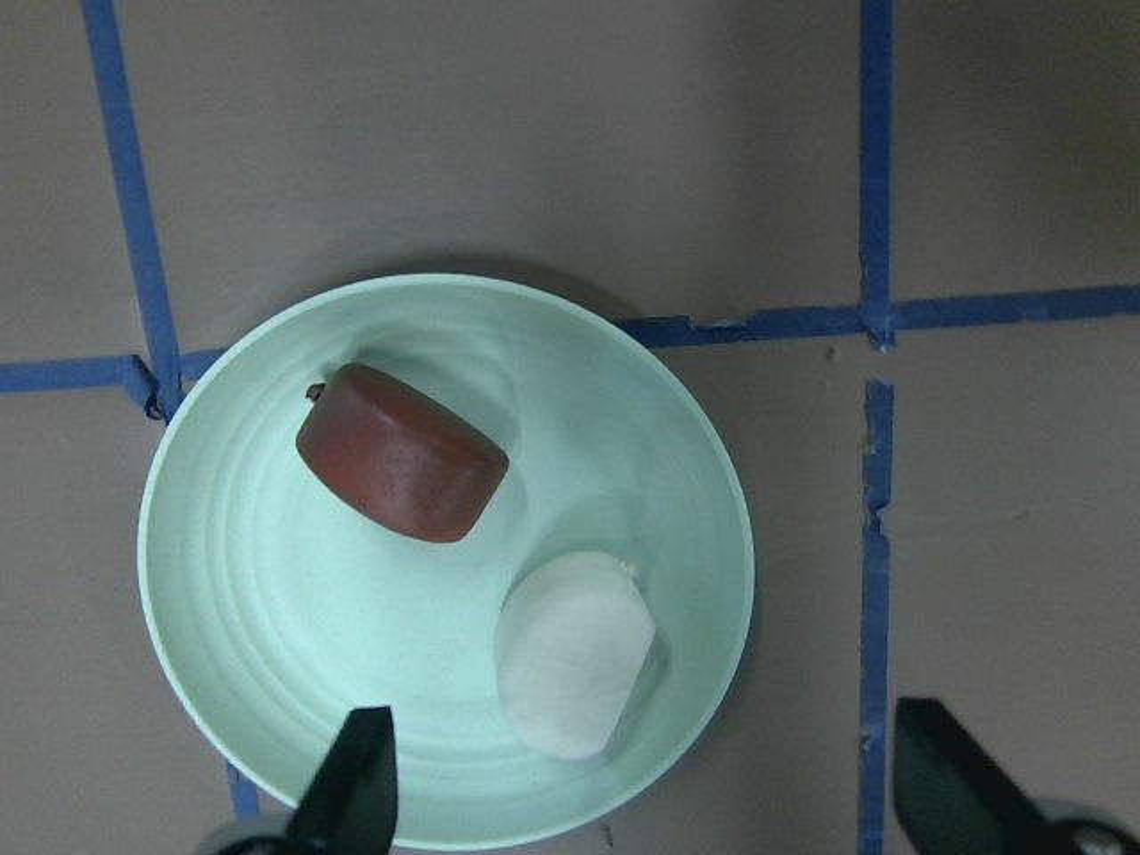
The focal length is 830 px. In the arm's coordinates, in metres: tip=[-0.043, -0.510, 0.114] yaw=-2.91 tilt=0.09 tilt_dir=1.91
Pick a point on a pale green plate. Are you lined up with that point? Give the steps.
Pale green plate: at (294, 613)
Going straight down, the gripper lands at: (609, 522)
Error right in the picture ≈ -0.111 m
Error up in the picture ≈ -0.029 m
Picture right, in the arm's axes = (cos(yaw), sin(yaw)) = (cos(-2.91), sin(-2.91)) = (-0.973, -0.230)
Picture up, in the arm's axes = (-sin(yaw), cos(yaw)) = (0.230, -0.973)
Move = error right × picture right + error up × picture up = -0.111 × (-0.973, -0.230) + (-0.029) × (0.230, -0.973) = (0.101, 0.054) m
New position = tip + move = (-0.043, -0.510) + (0.101, 0.054) = (0.058, -0.456) m
Length of the move = √(0.101² + 0.054²) = 0.115 m
Lined up (within 0.02 m)? 0.115 ≥ 0.02, so no
